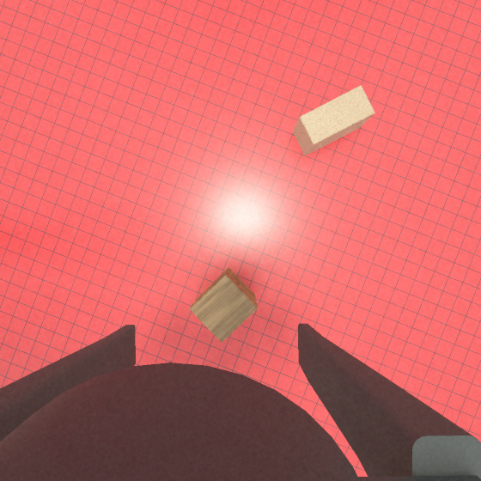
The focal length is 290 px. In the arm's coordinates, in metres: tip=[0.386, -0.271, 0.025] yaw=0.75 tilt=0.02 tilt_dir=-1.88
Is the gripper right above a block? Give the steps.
Block: pixel (224, 305)
Where the gripper would land: (228, 299)
Offset right in the image ≈ -0.003 m
Offset up in the image ≈ -0.005 m
Image right, in the arm's axes = (cos(yaw), sin(yaw)) = (cos(0.75), sin(0.75)) = (0.732, 0.682)
Image up, in the arm's axes = (-sin(yaw), cos(yaw)) = (-0.682, 0.732)
Move = offset right · image right + offset up · image up = -0.003 · (0.732, 0.682) + (-0.005) · (-0.682, 0.732) = (0.001, -0.006) m
New position = tip + move = (0.386, -0.271) + (0.001, -0.006) = (0.387, -0.277) m
Distance to move = √(0.001² + (-0.006)²) = 0.006 m
Lined up (within 0.02 m)? 0.006 < 0.02, so yes
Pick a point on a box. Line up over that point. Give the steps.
Box: pixel (332, 120)
Where the gripper would land: (228, 299)
Offset right in the image ≈ 0.093 m
Offset up in the image ≈ 0.155 m
Image right, in the arm's axes = (cos(yaw), sin(yaw)) = (cos(0.75), sin(0.75)) = (0.732, 0.682)
Image up, in the arm's axes = (-sin(yaw), cos(yaw)) = (-0.682, 0.732)
Move = offset right · image right + offset up · image up = 0.093 · (0.732, 0.682) + 0.155 · (-0.682, 0.732) = (-0.038, 0.177) m
New position = tip + move = (0.386, -0.271) + (-0.038, 0.177) = (0.348, -0.094) m
Distance to move = √((-0.038)² + 0.177²) = 0.181 m
Lined up before the move (within 0.02 m)? 0.181 ≥ 0.02, so no
